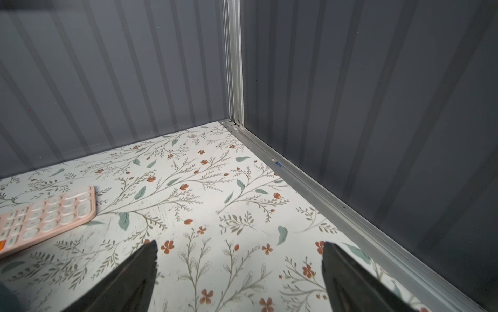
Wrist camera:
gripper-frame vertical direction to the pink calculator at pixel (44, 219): down
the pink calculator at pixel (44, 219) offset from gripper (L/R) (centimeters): left: 29.1
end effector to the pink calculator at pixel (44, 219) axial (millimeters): 123
